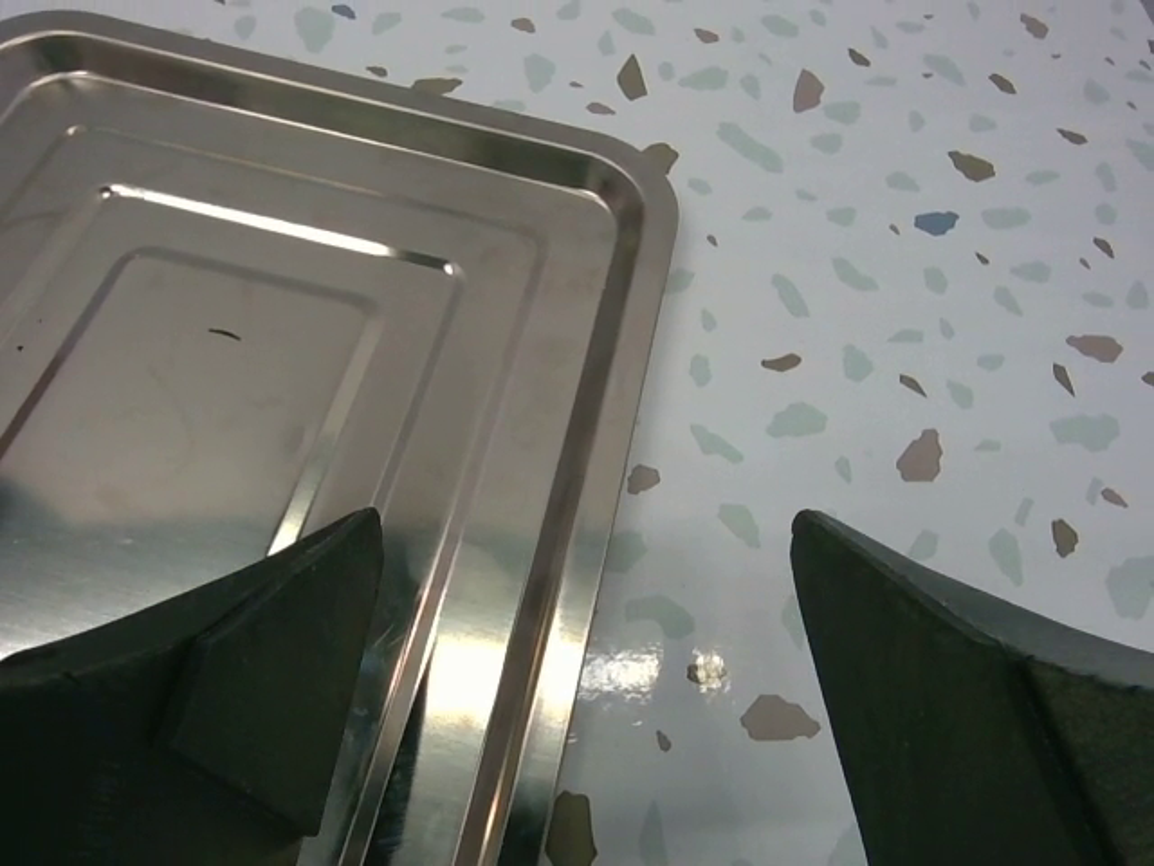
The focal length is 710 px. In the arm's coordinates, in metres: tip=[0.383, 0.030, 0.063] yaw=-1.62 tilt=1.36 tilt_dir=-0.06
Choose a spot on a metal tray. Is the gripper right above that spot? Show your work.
Metal tray: pixel (307, 296)
Where the gripper would land: (572, 589)
Offset right in the picture ≈ -0.088 m
Offset up in the picture ≈ 0.095 m
Picture right, in the arm's axes = (cos(yaw), sin(yaw)) = (cos(-1.62), sin(-1.62)) = (-0.049, -0.999)
Picture up, in the arm's axes = (-sin(yaw), cos(yaw)) = (0.999, -0.049)
Move = offset right × picture right + offset up × picture up = -0.088 × (-0.049, -0.999) + 0.095 × (0.999, -0.049) = (0.099, 0.083) m
Goal = tip + move = (0.383, 0.030) + (0.099, 0.083) = (0.482, 0.113) m
Distance to move = √(0.099² + 0.083²) = 0.129 m
Lined up (within 0.02 m)? 0.129 ≥ 0.02, so no
